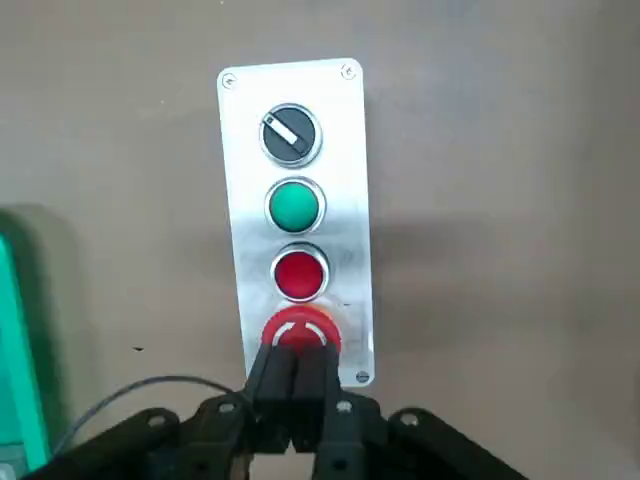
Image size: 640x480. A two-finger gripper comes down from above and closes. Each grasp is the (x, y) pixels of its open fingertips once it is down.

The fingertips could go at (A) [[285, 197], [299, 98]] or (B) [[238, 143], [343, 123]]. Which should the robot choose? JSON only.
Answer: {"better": "B", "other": "finger_hits_object"}

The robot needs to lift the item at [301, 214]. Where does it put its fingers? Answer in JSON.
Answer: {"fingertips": [[244, 148], [341, 149]]}

